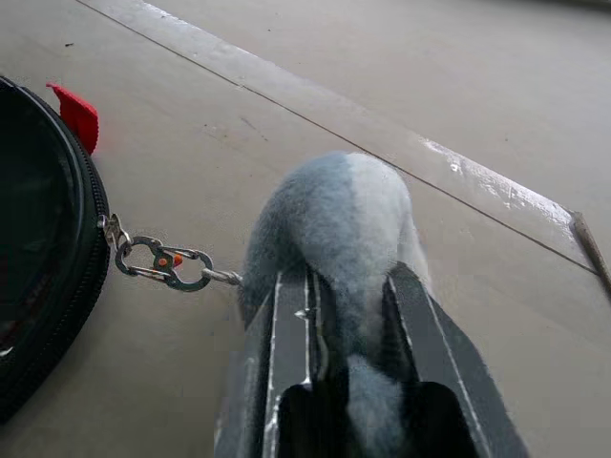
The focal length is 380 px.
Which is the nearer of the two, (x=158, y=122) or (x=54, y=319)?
(x=54, y=319)

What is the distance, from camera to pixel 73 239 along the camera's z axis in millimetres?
114

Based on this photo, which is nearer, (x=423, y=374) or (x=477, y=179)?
(x=423, y=374)

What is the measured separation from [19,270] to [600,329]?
19.6 centimetres

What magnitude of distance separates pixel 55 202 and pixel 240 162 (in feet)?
0.221

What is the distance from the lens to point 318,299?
0.235ft

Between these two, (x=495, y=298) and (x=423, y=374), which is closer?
(x=423, y=374)

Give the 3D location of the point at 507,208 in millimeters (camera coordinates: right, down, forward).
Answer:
(86, -9, 155)

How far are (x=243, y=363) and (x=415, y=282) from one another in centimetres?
3.5

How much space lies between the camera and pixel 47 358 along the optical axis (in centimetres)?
10.4

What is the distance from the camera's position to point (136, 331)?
4.53 inches

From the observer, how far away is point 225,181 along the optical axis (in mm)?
150

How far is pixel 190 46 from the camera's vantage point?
18.7 centimetres

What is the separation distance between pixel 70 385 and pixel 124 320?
2.3cm

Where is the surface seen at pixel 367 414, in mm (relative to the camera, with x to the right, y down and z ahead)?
(11, 30, 60)

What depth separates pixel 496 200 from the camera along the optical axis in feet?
0.513

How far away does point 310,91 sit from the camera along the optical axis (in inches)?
7.07

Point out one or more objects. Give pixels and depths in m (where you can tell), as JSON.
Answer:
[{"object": "grey-blue plush fish charm", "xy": [334, 215], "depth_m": 0.078}, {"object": "short chain", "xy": [162, 265]}]
